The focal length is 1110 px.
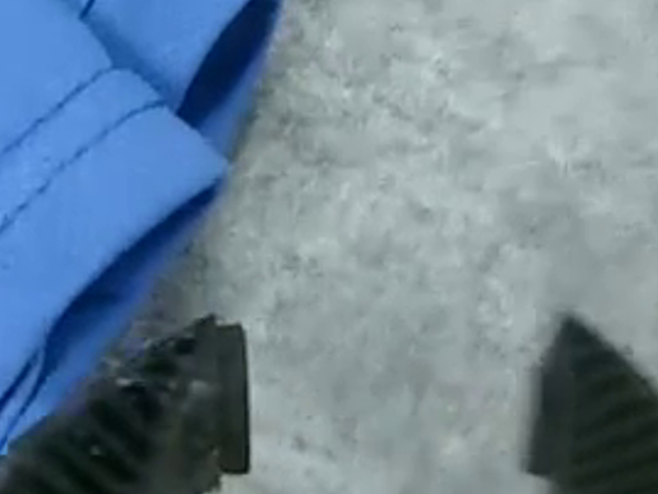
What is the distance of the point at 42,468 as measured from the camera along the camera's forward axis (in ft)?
0.343

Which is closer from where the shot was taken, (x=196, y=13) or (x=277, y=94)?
(x=196, y=13)

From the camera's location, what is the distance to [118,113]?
132 millimetres

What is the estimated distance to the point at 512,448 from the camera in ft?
0.603

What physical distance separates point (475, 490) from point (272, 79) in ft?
0.243

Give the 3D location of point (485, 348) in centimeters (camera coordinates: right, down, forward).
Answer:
(2.5, 1.6, 18.1)

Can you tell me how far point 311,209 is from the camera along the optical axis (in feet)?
0.560

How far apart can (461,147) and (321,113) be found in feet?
0.078

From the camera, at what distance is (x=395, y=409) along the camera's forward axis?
17.7 cm

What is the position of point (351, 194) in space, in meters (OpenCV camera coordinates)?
(0.003, -0.008, 0.172)

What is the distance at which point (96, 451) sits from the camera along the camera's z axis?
10.9 centimetres

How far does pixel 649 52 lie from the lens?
0.607 ft

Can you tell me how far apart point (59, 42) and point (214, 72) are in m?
0.027

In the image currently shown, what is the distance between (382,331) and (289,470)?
2.6 cm

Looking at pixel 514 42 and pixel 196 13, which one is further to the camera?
pixel 514 42

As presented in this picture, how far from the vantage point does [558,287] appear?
18.4 centimetres

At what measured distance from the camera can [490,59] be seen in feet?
0.581

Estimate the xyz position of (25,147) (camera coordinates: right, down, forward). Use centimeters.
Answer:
(-3.6, -1.2, 13.1)

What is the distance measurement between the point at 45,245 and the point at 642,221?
103 millimetres

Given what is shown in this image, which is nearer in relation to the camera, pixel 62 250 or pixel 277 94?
pixel 62 250

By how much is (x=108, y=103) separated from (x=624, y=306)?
9.8 cm
